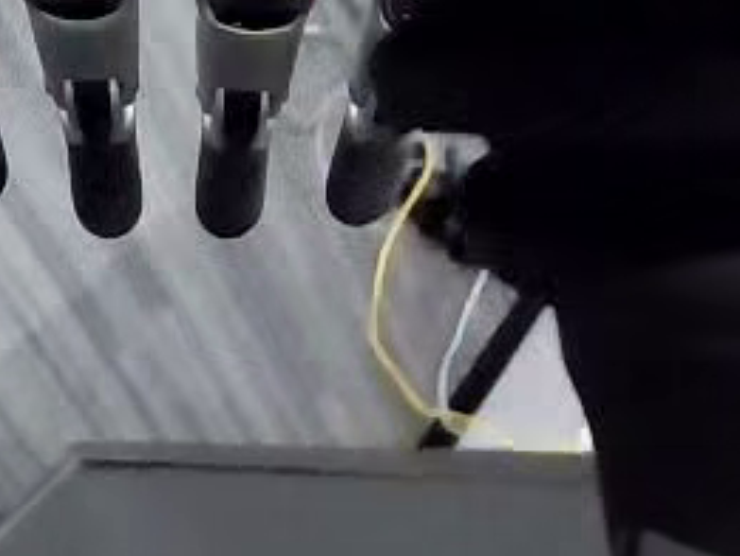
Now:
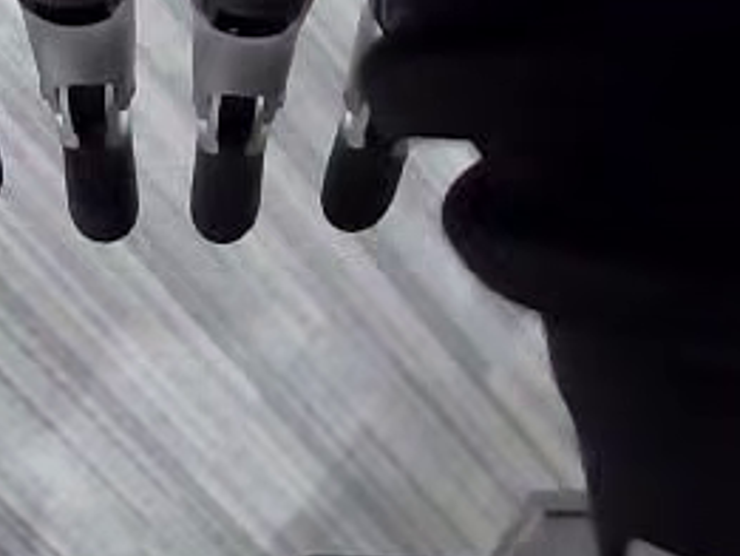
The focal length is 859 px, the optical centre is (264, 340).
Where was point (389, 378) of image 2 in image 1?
[17, 328]
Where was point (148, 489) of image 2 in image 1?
out of view
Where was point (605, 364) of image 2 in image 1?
on the gripper
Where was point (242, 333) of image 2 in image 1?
out of view
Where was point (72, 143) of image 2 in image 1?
on the gripper
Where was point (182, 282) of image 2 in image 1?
out of view
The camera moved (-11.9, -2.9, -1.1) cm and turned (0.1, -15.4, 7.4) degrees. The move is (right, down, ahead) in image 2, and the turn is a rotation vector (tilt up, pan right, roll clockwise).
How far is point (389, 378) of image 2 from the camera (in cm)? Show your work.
Match in image 1: (17, 328)
Lens distortion: small
With the camera's turn undone = (17, 328) rotated by (-0.1, 15.4, -7.4) degrees = (254, 346)
Shift in x = 254 - 389 = -135 px
Pixels from centre = 254 - 264 = -10 px
Depth = (focal length * move right - pixels from centre * move ahead) / shift = (859 * (-11.9) - (-10) * (-1.1)) / (-135) = (-10222.1 - 11) / (-135) = -10233.1 / (-135) = 75.8 cm
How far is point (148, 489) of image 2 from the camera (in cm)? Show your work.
Match in image 1: out of view, so can't triangulate
Depth ~ 66.4 cm
